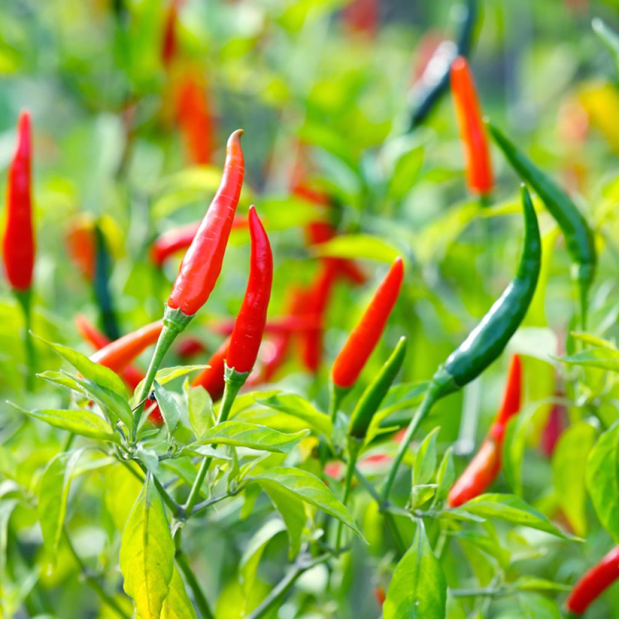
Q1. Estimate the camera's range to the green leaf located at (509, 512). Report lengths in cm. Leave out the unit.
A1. 32.4

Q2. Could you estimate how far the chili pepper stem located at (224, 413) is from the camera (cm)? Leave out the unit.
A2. 31.5

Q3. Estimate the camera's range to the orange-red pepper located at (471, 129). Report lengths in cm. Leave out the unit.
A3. 41.7

